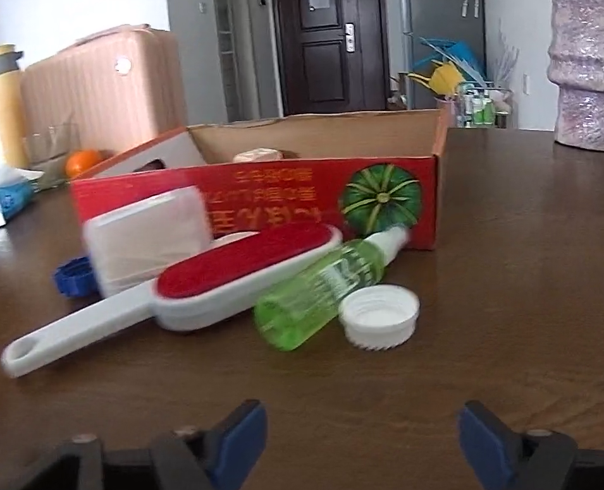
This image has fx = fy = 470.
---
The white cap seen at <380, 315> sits 9.1 inches from the camera.
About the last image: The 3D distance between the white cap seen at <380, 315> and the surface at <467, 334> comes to 1.9 inches.
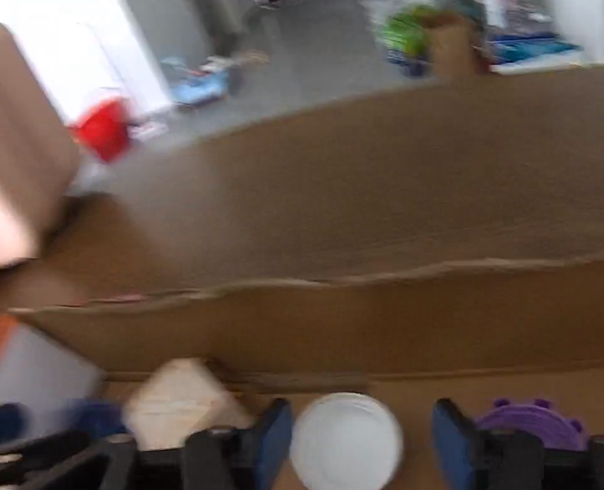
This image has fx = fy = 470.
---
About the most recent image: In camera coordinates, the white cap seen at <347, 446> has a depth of 6.3 inches.
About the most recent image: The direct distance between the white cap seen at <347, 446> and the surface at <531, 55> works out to 60.8 inches.
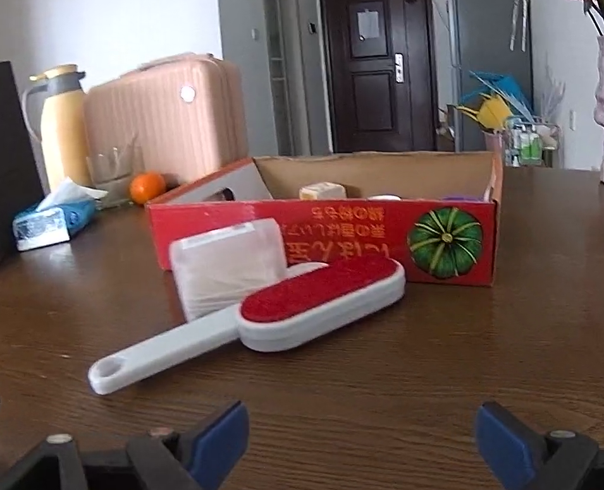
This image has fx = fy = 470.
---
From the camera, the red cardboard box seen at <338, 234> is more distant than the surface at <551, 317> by 3.4 inches.
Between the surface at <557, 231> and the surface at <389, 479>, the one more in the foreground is the surface at <389, 479>.
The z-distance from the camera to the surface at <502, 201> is 21.7 inches.
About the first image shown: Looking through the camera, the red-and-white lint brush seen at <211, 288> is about 10.3 inches away.
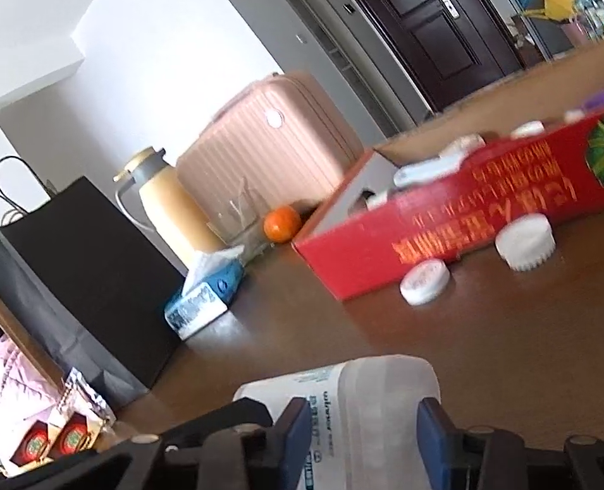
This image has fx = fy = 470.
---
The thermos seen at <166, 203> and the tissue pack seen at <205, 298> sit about 14.0 inches from each other.
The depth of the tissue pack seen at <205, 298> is 26.5 inches.
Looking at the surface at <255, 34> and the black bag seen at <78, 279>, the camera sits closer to the black bag seen at <78, 279>.
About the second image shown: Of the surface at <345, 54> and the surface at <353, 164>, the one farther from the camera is the surface at <345, 54>.
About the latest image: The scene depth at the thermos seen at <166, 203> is 37.5 inches.
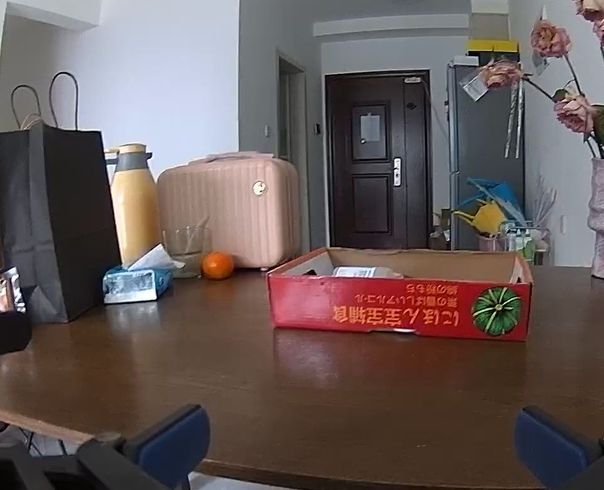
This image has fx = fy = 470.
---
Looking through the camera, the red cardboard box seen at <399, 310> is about 20.9 inches away.
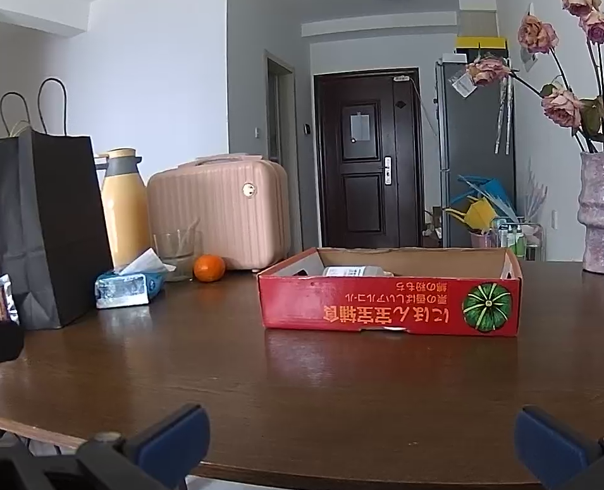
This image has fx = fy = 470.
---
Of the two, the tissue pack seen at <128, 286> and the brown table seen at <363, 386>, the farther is the tissue pack.
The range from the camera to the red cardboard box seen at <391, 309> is 21.1 inches.
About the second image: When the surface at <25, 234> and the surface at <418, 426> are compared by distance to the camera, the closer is the surface at <418, 426>.
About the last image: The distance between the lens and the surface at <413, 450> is 11.7 inches.
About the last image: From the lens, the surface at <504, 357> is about 17.1 inches away.
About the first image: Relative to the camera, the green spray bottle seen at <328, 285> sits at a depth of 9.7 inches.
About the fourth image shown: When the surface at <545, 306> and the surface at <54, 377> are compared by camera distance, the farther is the surface at <54, 377>.
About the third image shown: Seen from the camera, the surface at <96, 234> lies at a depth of 25.6 inches.
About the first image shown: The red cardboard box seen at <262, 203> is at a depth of 13.6 inches.
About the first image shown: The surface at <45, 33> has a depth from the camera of 110.3 inches.
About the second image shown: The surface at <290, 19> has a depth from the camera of 140.8 inches.
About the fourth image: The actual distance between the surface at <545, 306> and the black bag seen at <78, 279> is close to 23.8 inches.
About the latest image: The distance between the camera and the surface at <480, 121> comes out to 123.1 inches.
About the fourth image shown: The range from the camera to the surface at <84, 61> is 134.1 inches.
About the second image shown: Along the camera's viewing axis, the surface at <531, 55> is 52.2 inches out.
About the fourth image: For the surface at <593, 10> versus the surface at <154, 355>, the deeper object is the surface at <593, 10>.
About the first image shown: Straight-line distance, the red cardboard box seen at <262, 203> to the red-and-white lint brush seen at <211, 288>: 4.0 inches.
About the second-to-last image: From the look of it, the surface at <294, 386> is 16.5 inches from the camera.
